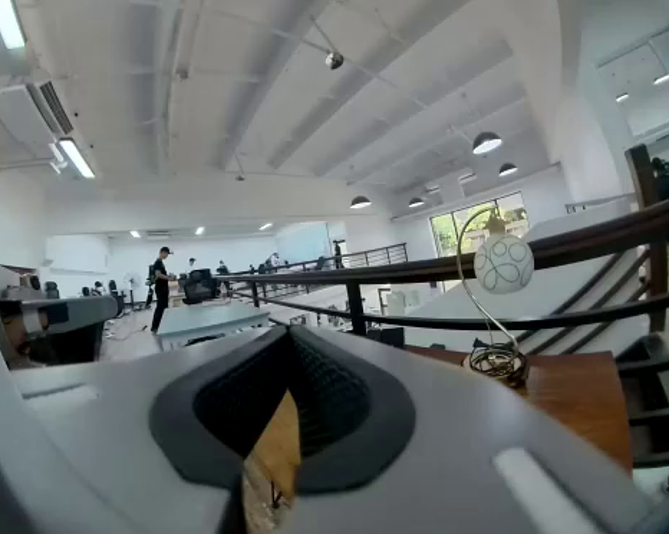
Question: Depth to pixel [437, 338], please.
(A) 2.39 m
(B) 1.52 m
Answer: A

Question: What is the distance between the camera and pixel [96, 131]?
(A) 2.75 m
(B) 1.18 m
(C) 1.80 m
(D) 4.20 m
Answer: C

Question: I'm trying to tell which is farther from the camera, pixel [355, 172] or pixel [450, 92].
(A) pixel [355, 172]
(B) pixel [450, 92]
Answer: A

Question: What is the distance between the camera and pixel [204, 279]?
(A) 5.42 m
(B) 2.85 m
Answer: B

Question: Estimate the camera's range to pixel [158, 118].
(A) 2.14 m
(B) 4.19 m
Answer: A

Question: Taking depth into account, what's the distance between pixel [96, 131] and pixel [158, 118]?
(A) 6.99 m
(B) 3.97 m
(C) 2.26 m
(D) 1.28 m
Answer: D

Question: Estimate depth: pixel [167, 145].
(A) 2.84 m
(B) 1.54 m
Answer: A

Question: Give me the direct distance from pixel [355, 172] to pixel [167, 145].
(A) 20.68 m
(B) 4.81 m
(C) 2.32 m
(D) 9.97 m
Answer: B

